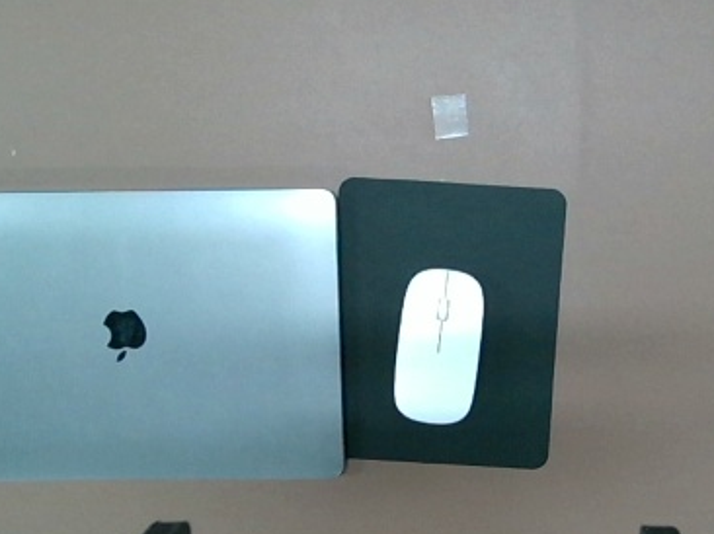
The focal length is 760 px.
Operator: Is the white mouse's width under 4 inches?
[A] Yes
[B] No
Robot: A
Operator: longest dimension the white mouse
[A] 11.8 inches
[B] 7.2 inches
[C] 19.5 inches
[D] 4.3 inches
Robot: D
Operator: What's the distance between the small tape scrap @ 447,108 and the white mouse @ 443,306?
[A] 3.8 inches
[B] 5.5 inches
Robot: B
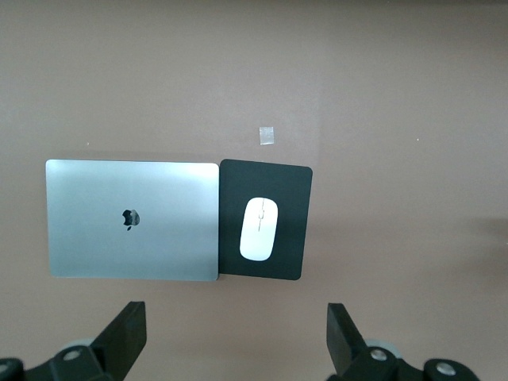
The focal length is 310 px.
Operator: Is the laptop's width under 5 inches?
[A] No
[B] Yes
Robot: A
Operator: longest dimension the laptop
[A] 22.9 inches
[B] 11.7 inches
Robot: B
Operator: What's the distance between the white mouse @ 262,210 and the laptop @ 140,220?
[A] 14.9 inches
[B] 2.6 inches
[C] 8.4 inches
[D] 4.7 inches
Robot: C
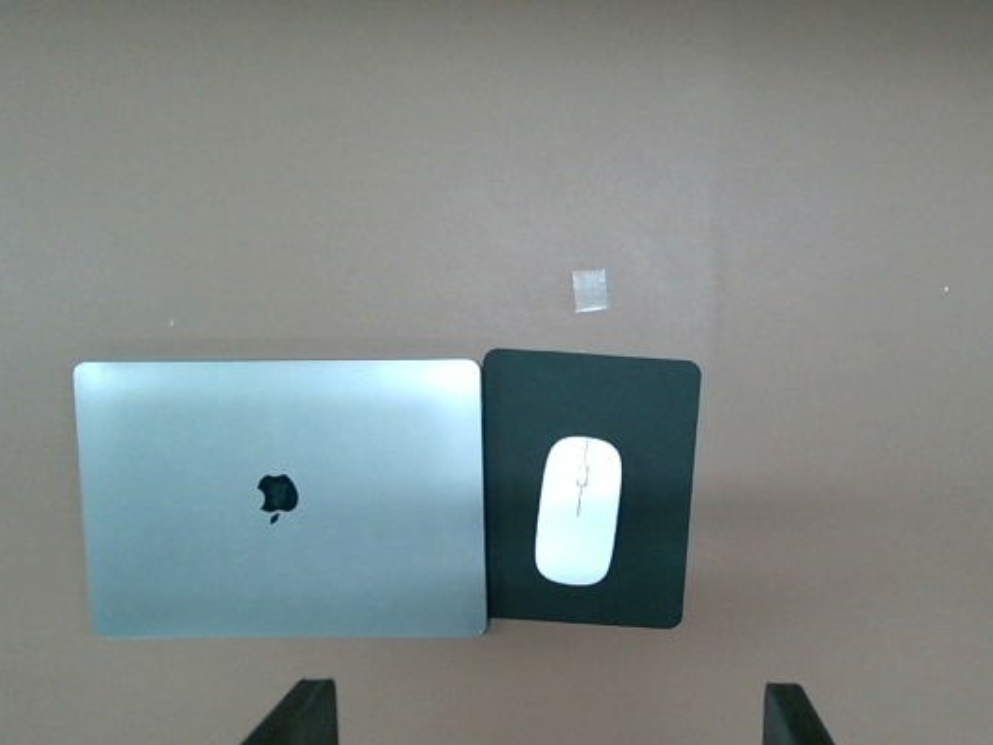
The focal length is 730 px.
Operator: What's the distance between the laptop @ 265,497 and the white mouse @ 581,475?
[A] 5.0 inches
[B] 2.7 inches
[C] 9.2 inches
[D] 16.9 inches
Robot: C
